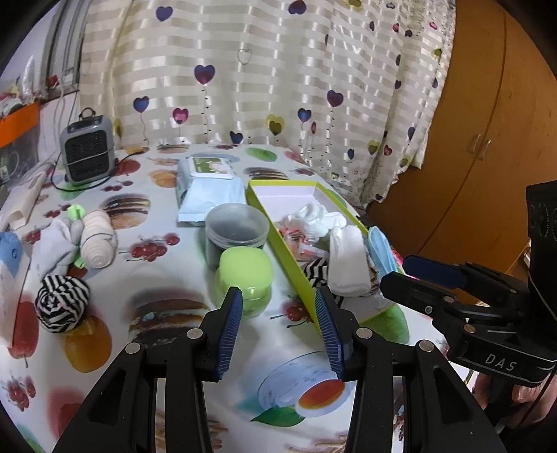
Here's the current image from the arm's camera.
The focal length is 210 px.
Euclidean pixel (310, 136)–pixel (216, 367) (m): 0.756
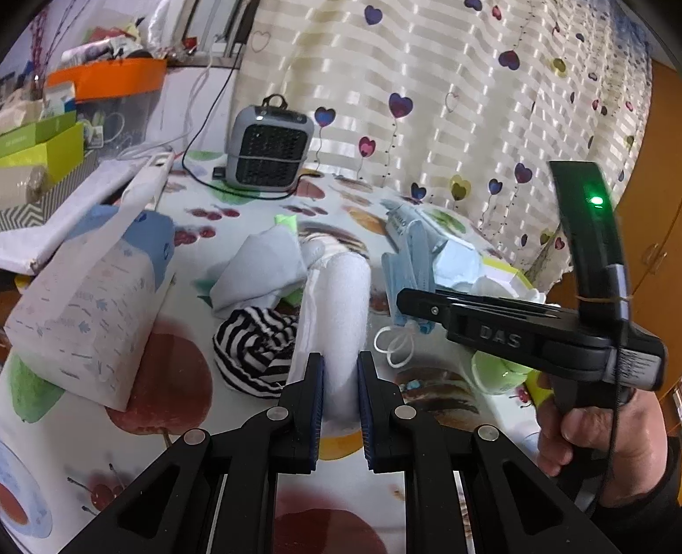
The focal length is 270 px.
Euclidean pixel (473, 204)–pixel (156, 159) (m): 0.780
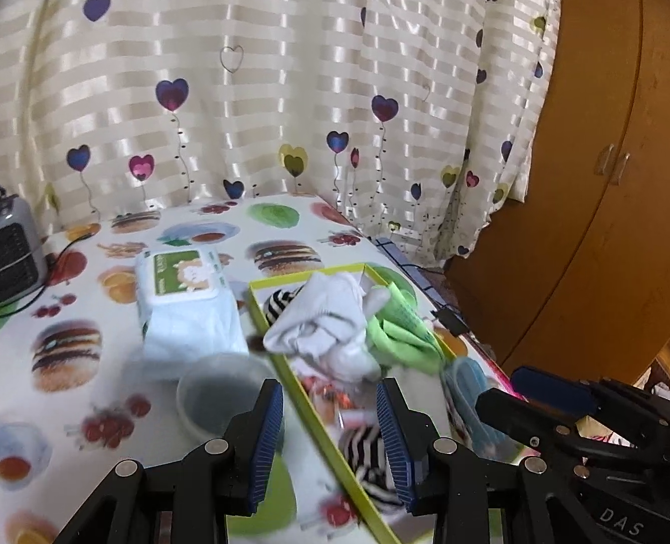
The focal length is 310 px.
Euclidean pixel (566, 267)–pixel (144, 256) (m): 0.992
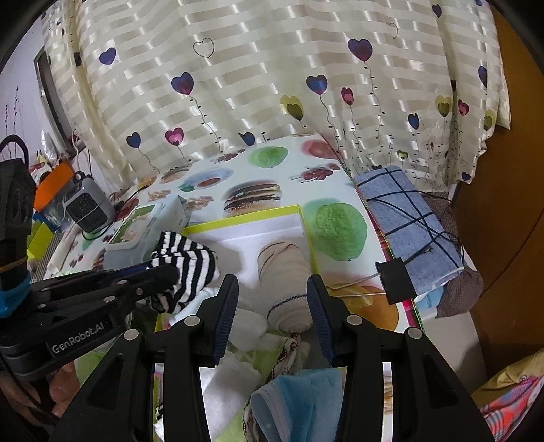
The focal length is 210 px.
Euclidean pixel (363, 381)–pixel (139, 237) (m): 0.253
